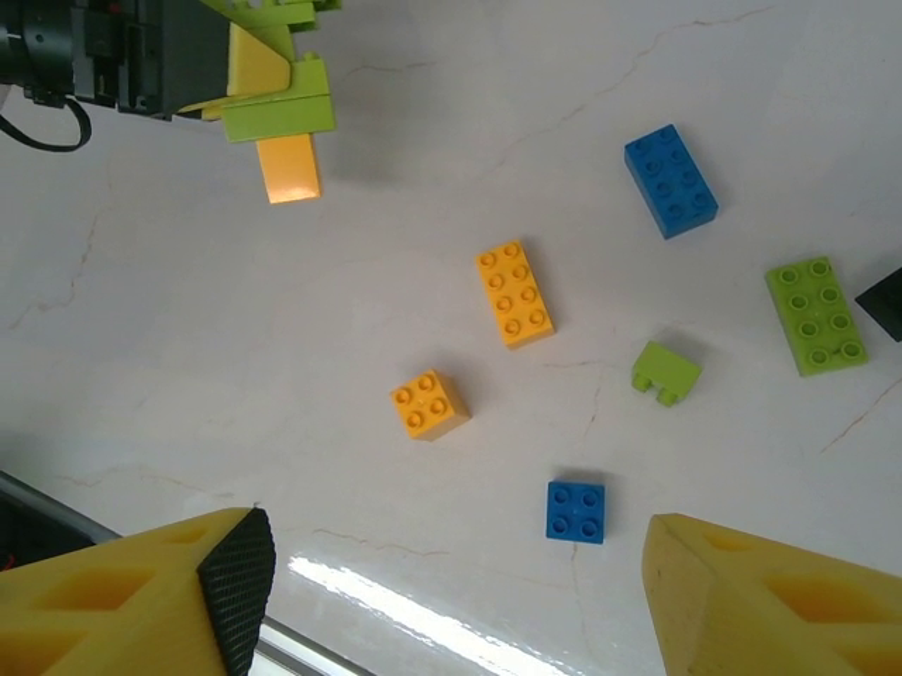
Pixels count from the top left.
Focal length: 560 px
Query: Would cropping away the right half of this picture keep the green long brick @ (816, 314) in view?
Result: no
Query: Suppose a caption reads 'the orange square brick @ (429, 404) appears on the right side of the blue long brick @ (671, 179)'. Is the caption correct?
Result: no
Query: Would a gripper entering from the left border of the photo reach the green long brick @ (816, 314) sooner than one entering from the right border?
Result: no
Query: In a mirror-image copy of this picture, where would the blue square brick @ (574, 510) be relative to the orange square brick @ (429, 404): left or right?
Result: left
